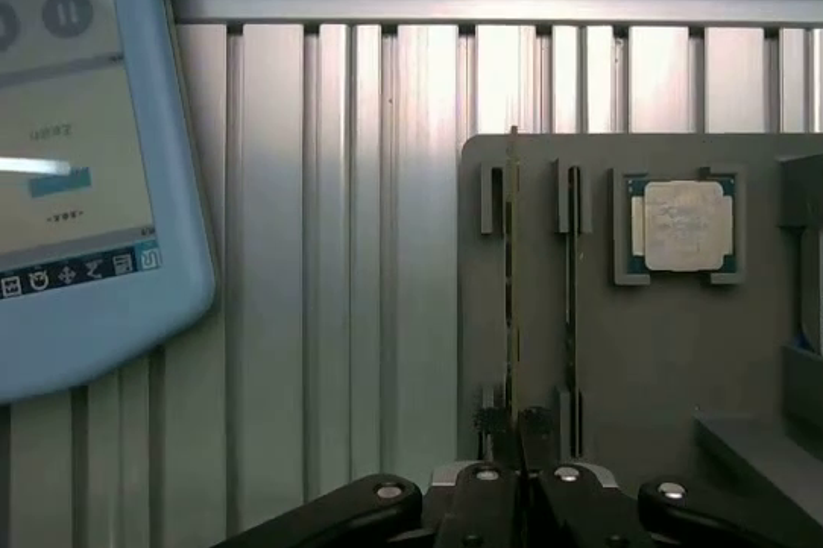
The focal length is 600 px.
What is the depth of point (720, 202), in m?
0.288
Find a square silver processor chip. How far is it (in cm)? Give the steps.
Pixel: (688, 214)
Opposite edges: (633, 226), (732, 226)
Span in the image = 732 - 633 = 99 px
Actual span: about 4.8 cm
Depth = focal length * actual span / span in the image = 600 * 4.8 / 99 = 29.1 cm
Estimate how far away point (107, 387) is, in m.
0.304
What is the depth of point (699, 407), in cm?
29.9
